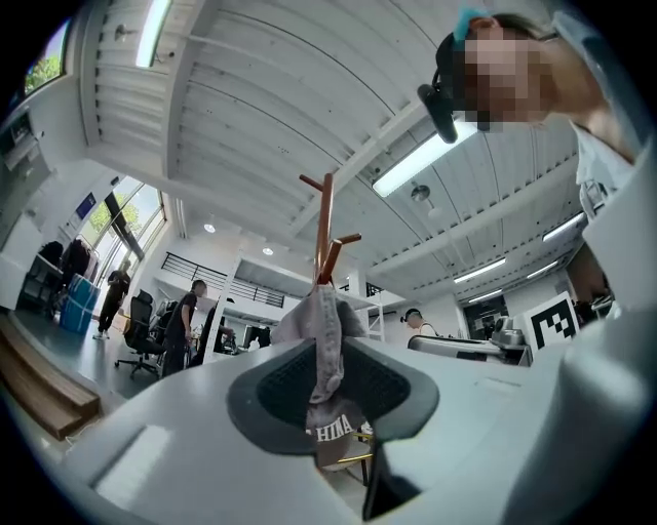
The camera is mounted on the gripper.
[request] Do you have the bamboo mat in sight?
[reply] no
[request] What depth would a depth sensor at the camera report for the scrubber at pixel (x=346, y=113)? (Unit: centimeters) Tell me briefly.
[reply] I can't see the scrubber here.
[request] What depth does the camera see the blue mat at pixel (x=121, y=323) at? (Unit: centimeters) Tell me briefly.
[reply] The camera can't see the blue mat from here.
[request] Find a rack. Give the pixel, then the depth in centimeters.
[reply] (x=324, y=221), 37cm
